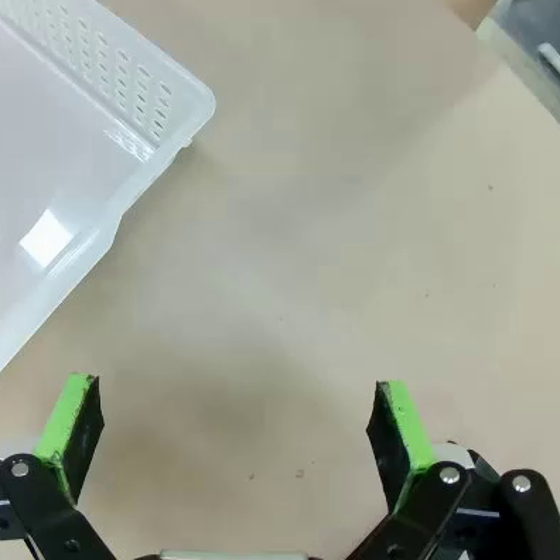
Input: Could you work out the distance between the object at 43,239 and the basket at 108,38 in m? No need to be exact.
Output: ~0.11 meters
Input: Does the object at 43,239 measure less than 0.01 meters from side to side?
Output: No
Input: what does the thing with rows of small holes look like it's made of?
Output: it looks like translucent white plastic.
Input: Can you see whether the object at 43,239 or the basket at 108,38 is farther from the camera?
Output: The object at 43,239
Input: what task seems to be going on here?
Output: not clear, maybe moving in to pick something up
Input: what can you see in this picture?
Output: a black gripper with green-edged fingers is open over a mostly bare beige surface, with part of a whitish container at the upper left and a bit of a grey object in the top right corner.
